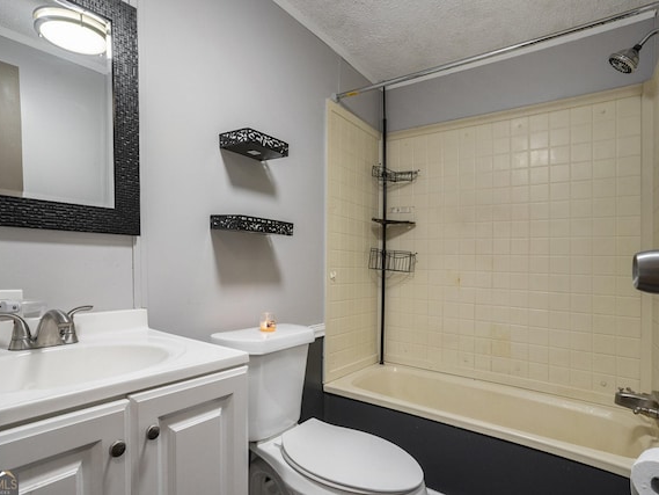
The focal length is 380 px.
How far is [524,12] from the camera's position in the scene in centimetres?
202

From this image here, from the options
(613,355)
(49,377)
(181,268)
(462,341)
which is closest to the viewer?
(49,377)

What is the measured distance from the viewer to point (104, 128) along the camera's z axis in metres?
1.21

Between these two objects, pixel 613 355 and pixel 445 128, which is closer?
pixel 613 355

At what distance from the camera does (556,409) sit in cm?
208

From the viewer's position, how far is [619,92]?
2056 millimetres

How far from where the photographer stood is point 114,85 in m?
1.22

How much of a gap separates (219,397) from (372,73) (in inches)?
95.1

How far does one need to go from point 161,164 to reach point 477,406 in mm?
2144

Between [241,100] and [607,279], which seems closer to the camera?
[241,100]

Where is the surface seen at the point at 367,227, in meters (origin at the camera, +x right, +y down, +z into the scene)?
(0.26, -0.14, 2.64)

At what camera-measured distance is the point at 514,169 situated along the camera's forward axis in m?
2.34

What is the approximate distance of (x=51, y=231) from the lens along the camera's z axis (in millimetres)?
1084

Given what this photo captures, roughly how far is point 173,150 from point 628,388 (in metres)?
2.42

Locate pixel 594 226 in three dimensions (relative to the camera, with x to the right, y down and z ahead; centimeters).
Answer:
(144, -11, 212)

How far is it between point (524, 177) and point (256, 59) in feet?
5.45

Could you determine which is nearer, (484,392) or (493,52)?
(493,52)

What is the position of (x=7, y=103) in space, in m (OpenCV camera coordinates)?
(-0.89, -0.40, 1.02)

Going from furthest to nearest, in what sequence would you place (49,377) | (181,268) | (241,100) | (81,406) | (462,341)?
(462,341) > (241,100) > (181,268) > (49,377) > (81,406)

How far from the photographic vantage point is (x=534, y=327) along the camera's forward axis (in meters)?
2.27

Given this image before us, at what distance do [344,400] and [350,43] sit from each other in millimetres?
2091

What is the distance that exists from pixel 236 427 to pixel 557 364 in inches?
77.2

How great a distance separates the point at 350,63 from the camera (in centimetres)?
248
